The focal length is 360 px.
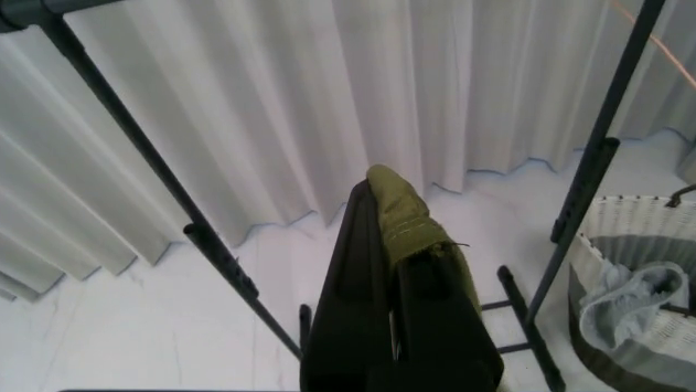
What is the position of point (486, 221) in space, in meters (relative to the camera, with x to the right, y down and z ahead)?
(0.554, 0.102, 1.412)

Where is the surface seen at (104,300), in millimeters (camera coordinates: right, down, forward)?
(-1029, 444, 1490)

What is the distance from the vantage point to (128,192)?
4.500 feet

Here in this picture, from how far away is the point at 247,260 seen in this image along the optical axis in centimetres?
149.6

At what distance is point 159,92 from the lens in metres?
1.089

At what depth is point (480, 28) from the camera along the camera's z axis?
3.508 ft

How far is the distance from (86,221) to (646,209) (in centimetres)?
183.4

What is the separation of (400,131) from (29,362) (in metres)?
1.681

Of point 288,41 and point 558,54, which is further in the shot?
point 558,54

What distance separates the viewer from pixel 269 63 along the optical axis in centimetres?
104.5

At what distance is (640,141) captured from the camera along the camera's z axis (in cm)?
152.7

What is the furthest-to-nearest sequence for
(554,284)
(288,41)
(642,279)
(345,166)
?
(345,166) > (554,284) > (288,41) > (642,279)

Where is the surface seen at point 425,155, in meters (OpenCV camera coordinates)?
(0.298, -0.155, 1.366)

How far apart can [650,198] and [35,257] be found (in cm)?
215.1

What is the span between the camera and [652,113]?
4.646 ft

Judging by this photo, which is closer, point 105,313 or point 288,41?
point 288,41

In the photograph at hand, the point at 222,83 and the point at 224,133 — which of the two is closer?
the point at 222,83

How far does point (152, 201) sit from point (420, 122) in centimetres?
106.5

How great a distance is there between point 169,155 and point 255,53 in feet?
1.497

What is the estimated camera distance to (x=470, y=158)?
1.472 m

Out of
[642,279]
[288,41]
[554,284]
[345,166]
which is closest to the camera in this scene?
[642,279]

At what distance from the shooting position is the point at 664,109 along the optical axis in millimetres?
1419

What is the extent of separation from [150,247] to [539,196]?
1657mm
